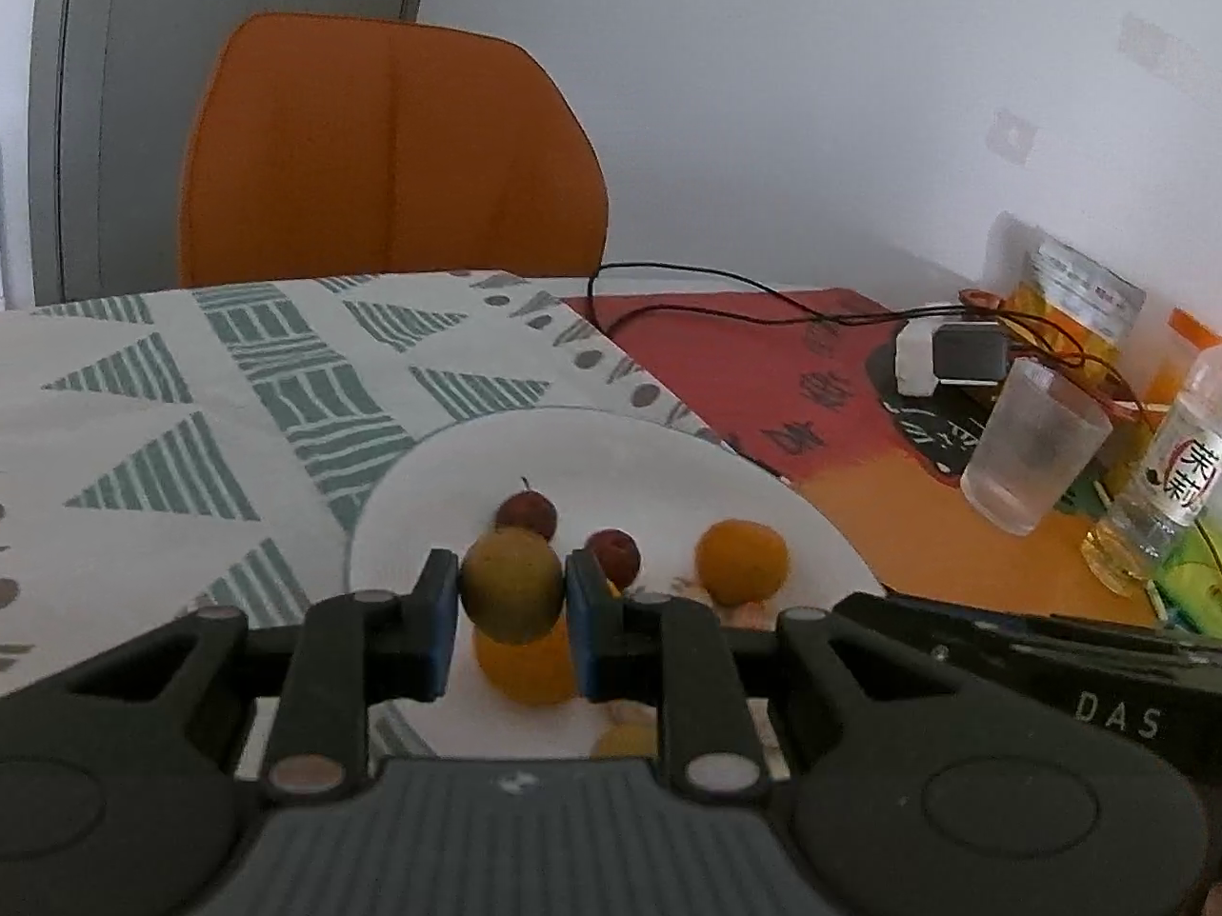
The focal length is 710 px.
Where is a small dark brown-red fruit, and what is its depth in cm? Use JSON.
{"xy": [620, 551], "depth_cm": 26.5}
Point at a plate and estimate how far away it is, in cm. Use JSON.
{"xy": [642, 478], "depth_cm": 30.8}
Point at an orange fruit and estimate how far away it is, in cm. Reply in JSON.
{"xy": [742, 555], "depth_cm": 26.2}
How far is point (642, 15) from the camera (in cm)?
99.3
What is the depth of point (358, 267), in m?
0.70
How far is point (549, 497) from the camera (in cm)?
29.1
